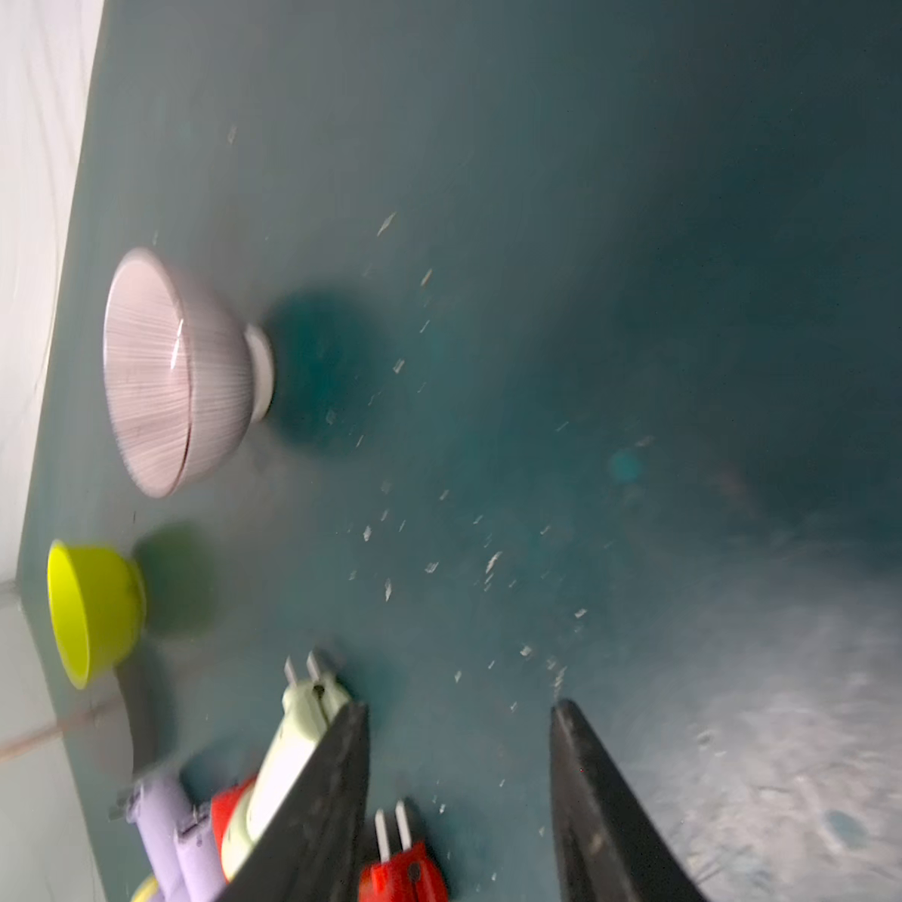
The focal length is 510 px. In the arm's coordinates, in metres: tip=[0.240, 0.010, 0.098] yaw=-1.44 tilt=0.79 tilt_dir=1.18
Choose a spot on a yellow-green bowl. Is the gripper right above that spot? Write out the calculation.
Yellow-green bowl: at (96, 587)
Where the gripper would land: (635, 592)
Error right in the image ≈ -0.425 m
Error up in the image ≈ -0.095 m
Image right, in the arm's axes = (cos(yaw), sin(yaw)) = (cos(-1.44), sin(-1.44)) = (0.130, -0.991)
Image up, in the arm's axes = (-sin(yaw), cos(yaw)) = (0.991, 0.130)
Move = error right × image right + error up × image up = -0.425 × (0.130, -0.991) + (-0.095) × (0.991, 0.130) = (-0.149, 0.409) m
Target = tip + move = (0.240, 0.010) + (-0.149, 0.409) = (0.091, 0.419) m
Distance to move = √((-0.149)² + 0.409²) = 0.435 m
Lined up (within 0.02 m)? 0.435 ≥ 0.02, so no
